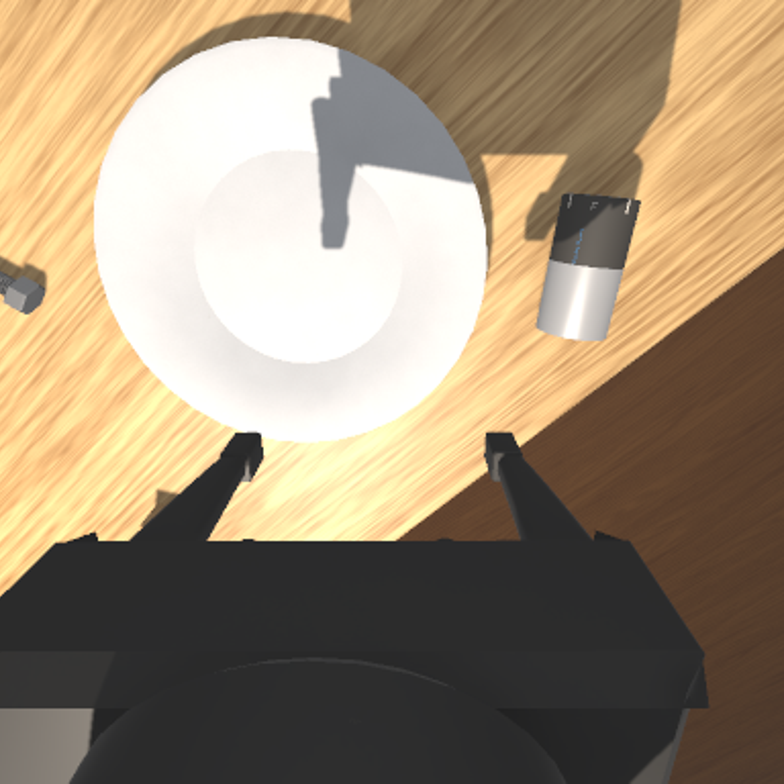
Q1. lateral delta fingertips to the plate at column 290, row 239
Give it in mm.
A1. Maybe 44 millimetres left.

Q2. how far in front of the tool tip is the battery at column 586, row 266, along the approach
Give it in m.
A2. 0.07 metres from the fingertips.

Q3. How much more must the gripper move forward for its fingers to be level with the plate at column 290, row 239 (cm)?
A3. Looks like 10 centimetres.

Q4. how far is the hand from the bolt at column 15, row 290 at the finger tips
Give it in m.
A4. roughly 0.20 metres

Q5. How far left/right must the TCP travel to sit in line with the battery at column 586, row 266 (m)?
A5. 0.09 metres right or so.

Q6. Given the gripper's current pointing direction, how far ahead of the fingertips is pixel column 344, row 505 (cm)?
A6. 10 centimetres.

